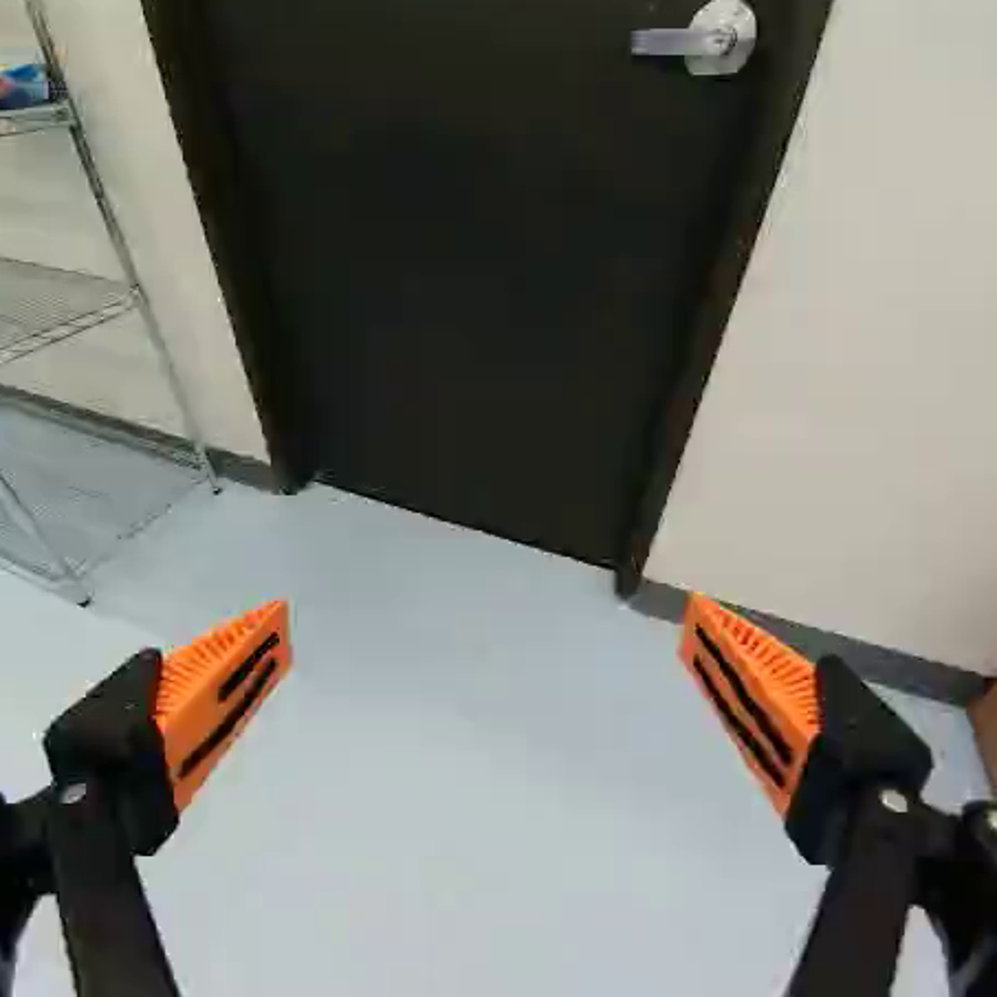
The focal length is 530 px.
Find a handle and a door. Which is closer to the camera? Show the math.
Handle: at (698, 36), depth ~ 59.7 cm
Door: at (456, 227), depth ~ 90.6 cm
Compare the depths: 59.7 < 90.6
Answer: handle
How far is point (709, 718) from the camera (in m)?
0.953
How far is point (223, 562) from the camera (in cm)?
122.4
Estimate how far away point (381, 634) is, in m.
1.077
